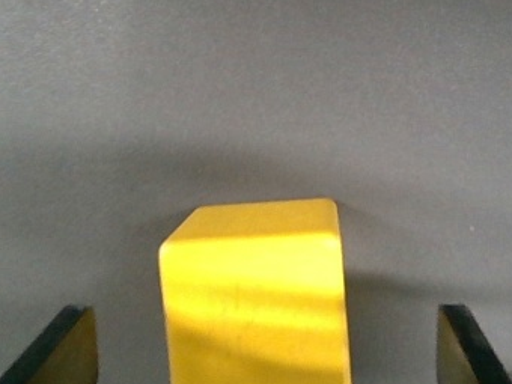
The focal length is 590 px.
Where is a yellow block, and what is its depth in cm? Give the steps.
Pixel: (253, 294)
Edge pixels: (165, 315), (344, 303)
Apparent span = √((344 - 165)² + (315 - 303)²) = 179 px
True span ≈ 4.8 cm
Depth = focal length × true span / apparent span = 590 × 4.8 / 179 = 15.8 cm
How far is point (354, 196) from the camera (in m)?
0.203
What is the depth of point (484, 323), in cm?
20.4
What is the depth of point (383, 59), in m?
0.201
